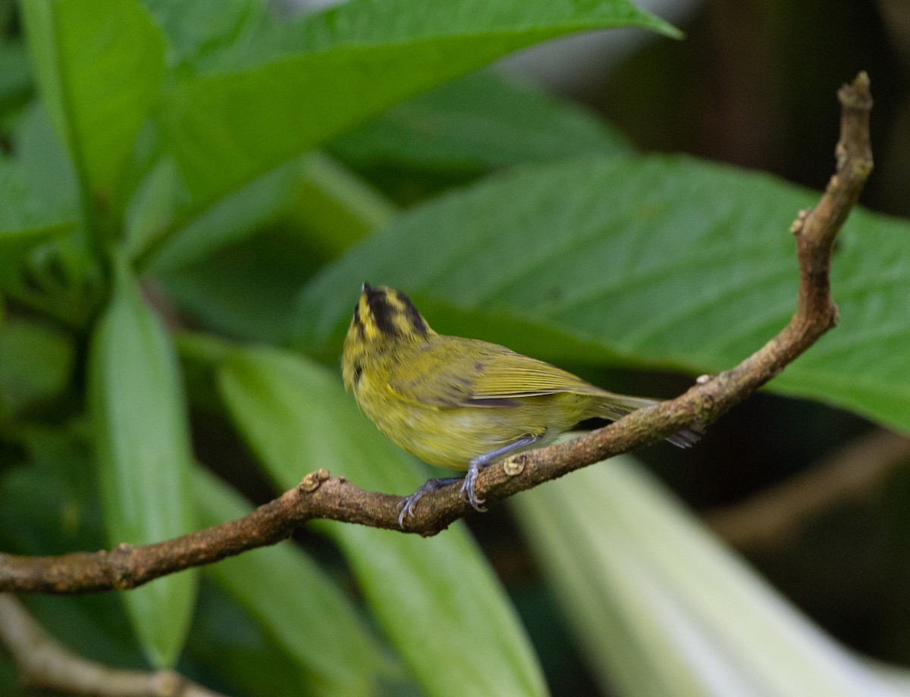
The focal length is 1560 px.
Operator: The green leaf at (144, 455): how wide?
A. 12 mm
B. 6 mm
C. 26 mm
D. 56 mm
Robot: C
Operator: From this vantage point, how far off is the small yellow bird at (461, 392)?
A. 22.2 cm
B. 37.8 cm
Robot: B
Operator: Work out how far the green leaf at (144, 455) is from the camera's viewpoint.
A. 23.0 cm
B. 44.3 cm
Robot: B
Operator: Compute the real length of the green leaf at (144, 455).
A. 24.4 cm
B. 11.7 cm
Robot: B
